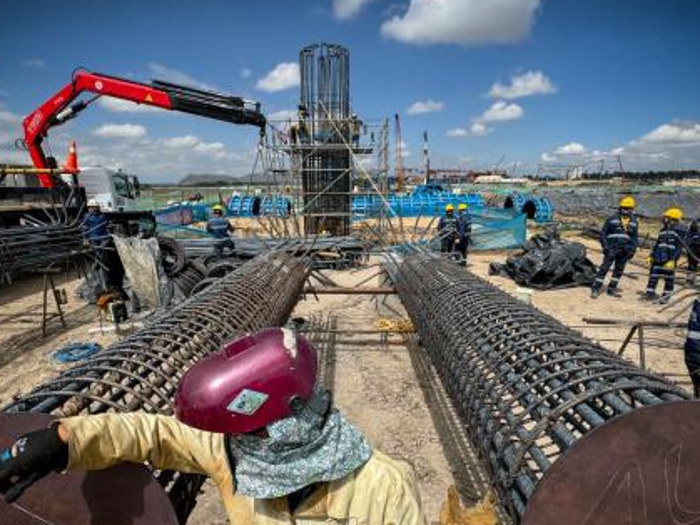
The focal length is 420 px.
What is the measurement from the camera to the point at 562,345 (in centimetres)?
236

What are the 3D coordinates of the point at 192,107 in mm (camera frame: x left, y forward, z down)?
(3879, 10798, -3765)

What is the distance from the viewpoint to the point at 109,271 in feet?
29.4

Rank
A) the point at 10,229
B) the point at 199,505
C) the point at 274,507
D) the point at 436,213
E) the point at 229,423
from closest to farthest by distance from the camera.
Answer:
the point at 229,423, the point at 274,507, the point at 199,505, the point at 10,229, the point at 436,213

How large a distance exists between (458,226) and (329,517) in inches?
464

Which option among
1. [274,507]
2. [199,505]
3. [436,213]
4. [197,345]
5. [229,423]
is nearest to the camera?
[229,423]

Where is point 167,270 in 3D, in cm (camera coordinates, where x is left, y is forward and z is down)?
(359, 833, 17)

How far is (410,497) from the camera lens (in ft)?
4.26

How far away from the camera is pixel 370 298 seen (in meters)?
10.1

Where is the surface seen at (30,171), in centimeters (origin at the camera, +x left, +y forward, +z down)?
(658, 887, -184)

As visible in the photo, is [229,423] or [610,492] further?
[610,492]

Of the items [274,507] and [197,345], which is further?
[197,345]

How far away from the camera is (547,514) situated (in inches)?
56.0

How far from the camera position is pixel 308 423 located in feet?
3.79

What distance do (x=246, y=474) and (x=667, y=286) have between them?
39.6 feet

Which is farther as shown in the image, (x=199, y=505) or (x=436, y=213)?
(x=436, y=213)

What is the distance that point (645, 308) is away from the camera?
9.42m

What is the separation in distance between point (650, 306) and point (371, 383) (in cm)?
752

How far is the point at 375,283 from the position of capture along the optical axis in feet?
37.9

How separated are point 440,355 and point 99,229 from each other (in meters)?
8.29

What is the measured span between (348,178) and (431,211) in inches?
436

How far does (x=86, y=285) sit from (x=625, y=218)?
13.2m

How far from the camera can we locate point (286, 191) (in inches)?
566
